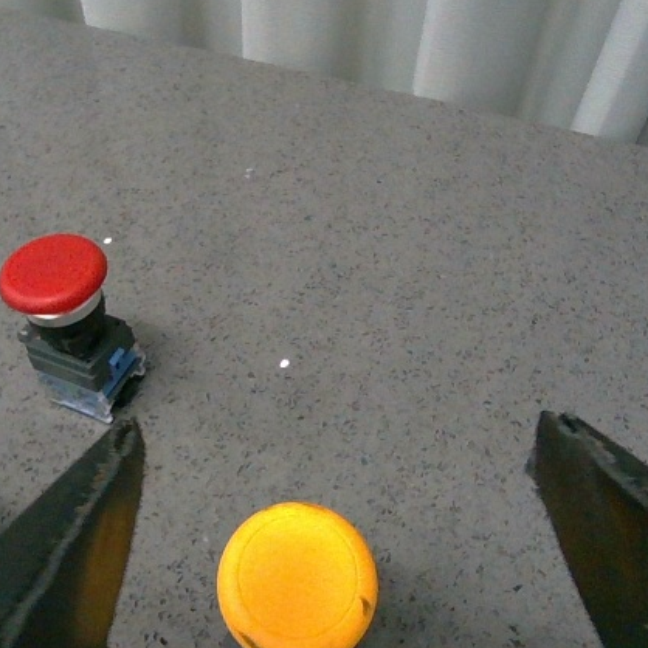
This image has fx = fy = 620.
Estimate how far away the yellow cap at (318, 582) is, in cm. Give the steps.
Real span ≈ 3.8 cm
Edges: (217, 582), (379, 582)
Apparent span = 379 − 217 = 162 px
Depth = focal length × real span ÷ apparent span = 620 × 3.8 ÷ 162 = 14.5 cm
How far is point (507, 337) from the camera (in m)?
0.30
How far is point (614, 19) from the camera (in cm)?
38.9
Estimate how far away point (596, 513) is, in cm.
8.8
